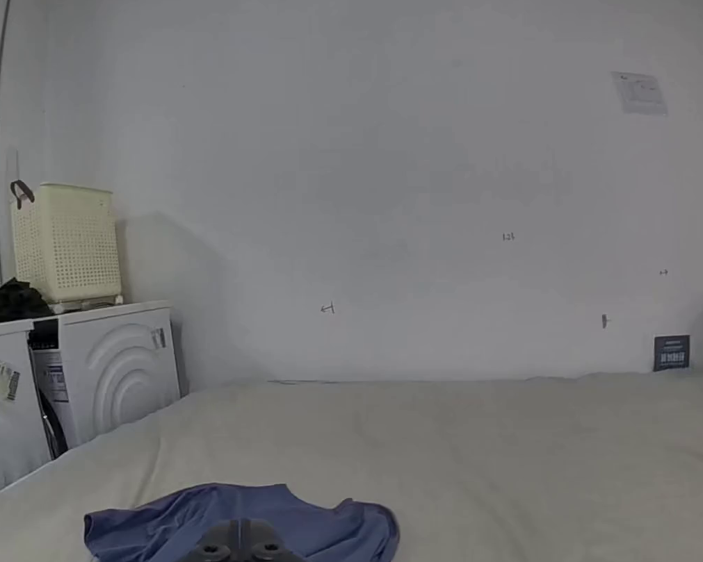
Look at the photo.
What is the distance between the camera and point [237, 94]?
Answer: 1460 millimetres
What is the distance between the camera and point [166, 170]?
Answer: 1528 millimetres
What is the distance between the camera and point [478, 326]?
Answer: 1310 millimetres
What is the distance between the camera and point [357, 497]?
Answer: 553 millimetres
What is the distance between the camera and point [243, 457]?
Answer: 697 millimetres
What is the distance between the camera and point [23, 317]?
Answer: 951 millimetres
